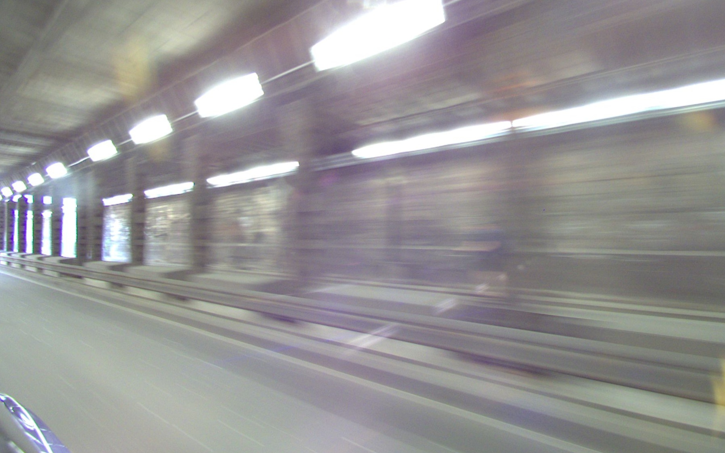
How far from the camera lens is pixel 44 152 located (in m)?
14.9

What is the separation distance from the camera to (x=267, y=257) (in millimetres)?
16890

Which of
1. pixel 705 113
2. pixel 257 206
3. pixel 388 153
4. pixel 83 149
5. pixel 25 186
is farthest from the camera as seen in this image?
pixel 25 186

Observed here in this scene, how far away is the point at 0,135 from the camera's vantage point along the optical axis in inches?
485

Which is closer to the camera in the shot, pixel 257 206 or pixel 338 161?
pixel 338 161

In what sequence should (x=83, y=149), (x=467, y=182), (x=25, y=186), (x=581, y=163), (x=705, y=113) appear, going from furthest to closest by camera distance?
(x=25, y=186) → (x=83, y=149) → (x=467, y=182) → (x=581, y=163) → (x=705, y=113)

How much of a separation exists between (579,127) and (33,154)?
60.2 ft

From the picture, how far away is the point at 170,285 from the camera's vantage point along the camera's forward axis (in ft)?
26.9

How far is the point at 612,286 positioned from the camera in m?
8.89

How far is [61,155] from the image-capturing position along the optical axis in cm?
1483

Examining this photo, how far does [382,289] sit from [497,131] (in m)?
8.51

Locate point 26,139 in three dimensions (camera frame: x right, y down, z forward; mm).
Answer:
(-10908, -2752, 12958)

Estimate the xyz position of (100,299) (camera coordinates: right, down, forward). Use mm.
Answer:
(-6565, 1772, 10016)

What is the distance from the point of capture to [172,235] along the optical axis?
2293cm

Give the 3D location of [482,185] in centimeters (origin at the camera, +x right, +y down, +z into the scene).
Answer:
(322, -107, 1091)

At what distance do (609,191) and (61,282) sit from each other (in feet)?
53.4

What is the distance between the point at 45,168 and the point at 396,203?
14.6 meters

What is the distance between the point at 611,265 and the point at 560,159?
2.61 meters

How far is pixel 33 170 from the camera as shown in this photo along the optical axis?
1775 cm

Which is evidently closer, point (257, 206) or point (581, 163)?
point (581, 163)

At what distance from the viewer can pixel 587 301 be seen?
30.0 feet

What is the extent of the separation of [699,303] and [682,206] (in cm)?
186

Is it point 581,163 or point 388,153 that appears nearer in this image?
point 581,163
